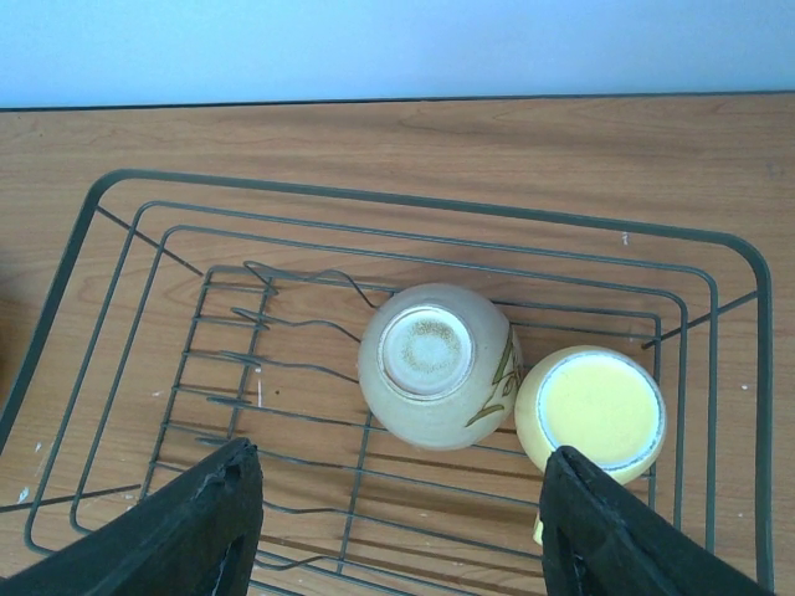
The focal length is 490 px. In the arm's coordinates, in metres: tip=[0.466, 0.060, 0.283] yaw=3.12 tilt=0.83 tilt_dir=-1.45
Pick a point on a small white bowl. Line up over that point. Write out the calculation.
Small white bowl: at (440, 354)
Where the gripper would land: (466, 464)
Gap right in the image ~ -0.008 m
Gap up in the image ~ 0.062 m
Image right, in the arm's axes = (cos(yaw), sin(yaw)) = (cos(3.12), sin(3.12)) = (-1.000, 0.022)
Image up, in the arm's axes = (-sin(yaw), cos(yaw)) = (-0.022, -1.000)
Move = gap right * image right + gap up * image up = -0.008 * (-1.000, 0.022) + 0.062 * (-0.022, -1.000) = (0.007, -0.062) m
Target = tip + move = (0.466, 0.060) + (0.007, -0.062) = (0.473, -0.002) m
Distance to move = sqrt(0.007**2 + (-0.062)**2) = 0.062 m
Already lined up (within 0.02 m)? 0.062 >= 0.02, so no
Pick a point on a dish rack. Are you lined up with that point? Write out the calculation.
Dish rack: at (211, 253)
Where the gripper would land: (466, 464)
Gap right in the image ~ -0.218 m
Gap up in the image ~ 0.180 m
Image right, in the arm's axes = (cos(yaw), sin(yaw)) = (cos(3.12), sin(3.12)) = (-1.000, 0.022)
Image up, in the arm's axes = (-sin(yaw), cos(yaw)) = (-0.022, -1.000)
Move = gap right * image right + gap up * image up = -0.218 * (-1.000, 0.022) + 0.180 * (-0.022, -1.000) = (0.214, -0.185) m
Target = tip + move = (0.466, 0.060) + (0.214, -0.185) = (0.680, -0.125) m
Distance to move = sqrt(0.214**2 + (-0.185)**2) = 0.283 m
Lined up (within 0.02 m)? 0.283 >= 0.02, so no
